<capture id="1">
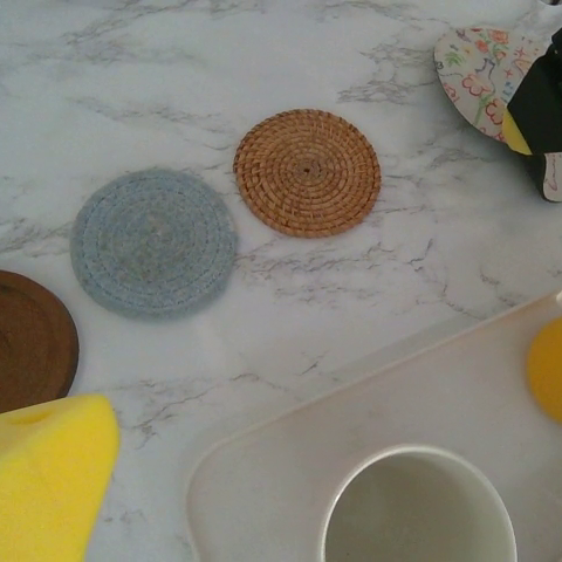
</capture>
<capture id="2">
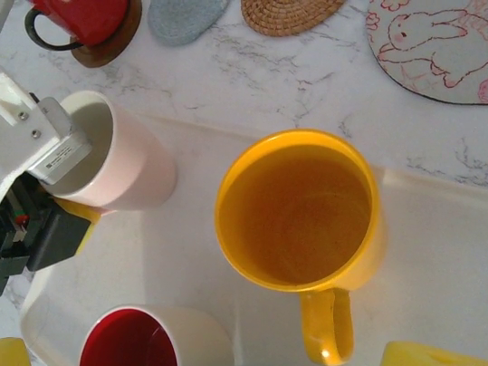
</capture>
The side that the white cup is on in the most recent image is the left.
